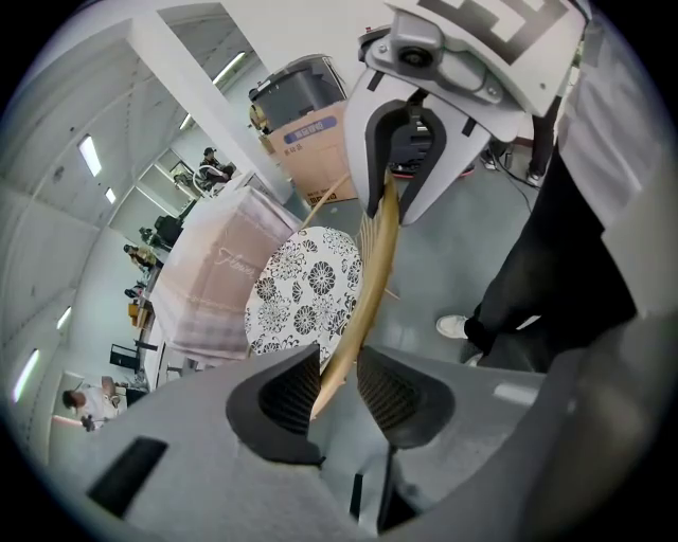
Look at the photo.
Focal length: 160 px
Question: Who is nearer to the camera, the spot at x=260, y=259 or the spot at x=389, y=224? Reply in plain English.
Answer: From the camera's viewpoint, the closer of the spot at x=260, y=259 and the spot at x=389, y=224 is the spot at x=389, y=224.

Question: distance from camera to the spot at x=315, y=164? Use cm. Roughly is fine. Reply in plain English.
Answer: The camera sees the spot at x=315, y=164 at a depth of 103 cm.

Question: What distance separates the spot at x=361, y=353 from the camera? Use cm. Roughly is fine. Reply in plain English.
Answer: Measured from the camera, the spot at x=361, y=353 is 10 cm away.

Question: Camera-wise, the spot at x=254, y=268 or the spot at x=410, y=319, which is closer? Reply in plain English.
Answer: In this photo, of the spot at x=254, y=268 and the spot at x=410, y=319, the one closer to the camera is the spot at x=254, y=268.

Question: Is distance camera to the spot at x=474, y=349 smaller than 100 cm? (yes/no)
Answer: yes

